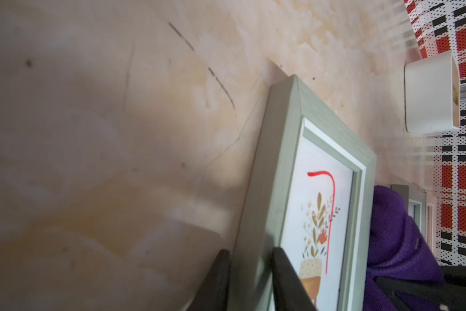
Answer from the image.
Operator question: is the deep purple cloth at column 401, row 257 on the right of the gripper?

Yep.

What depth would a depth sensor at the camera report for the deep purple cloth?

6.4 inches.

How far vertically does the deep purple cloth sit from the gripper's forward line, in the gripper's own frame?

2.4 inches down.

